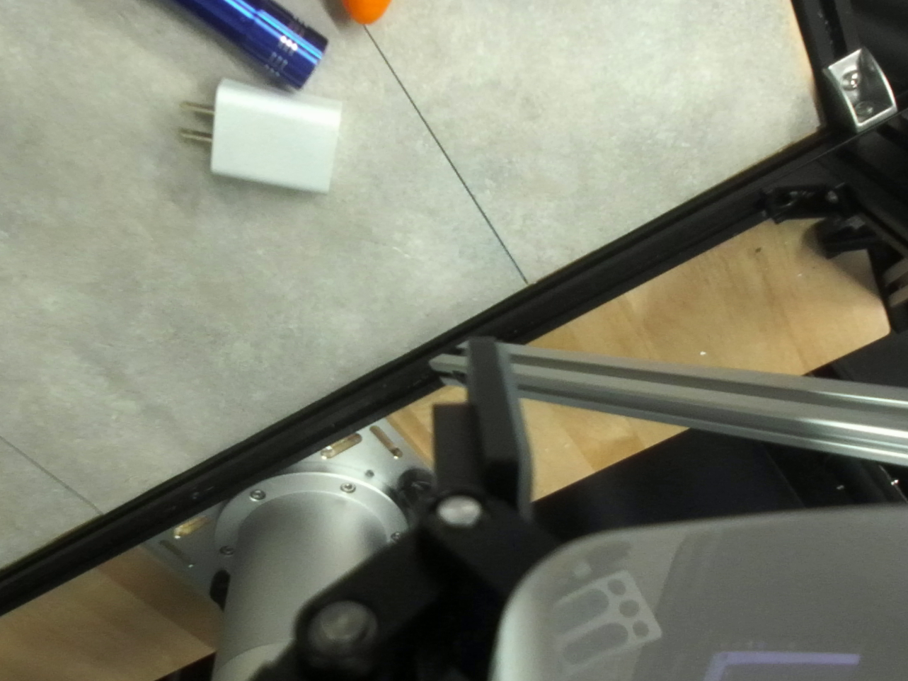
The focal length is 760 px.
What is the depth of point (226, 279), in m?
0.390
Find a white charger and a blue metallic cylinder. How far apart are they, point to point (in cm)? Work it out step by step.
White charger: pixel (271, 138), depth ≈ 32.5 cm
Blue metallic cylinder: pixel (233, 21), depth ≈ 30.4 cm
Offset in the image plane ≈ 4.2 cm
Depth offset = 32.5 − 30.4 = 2.1 cm
Straight-line distance = √(offset in the image plane² + depth offset²) = √(4.2² + 2.1²) = 4.7 cm
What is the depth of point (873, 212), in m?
0.324
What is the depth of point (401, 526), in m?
0.508
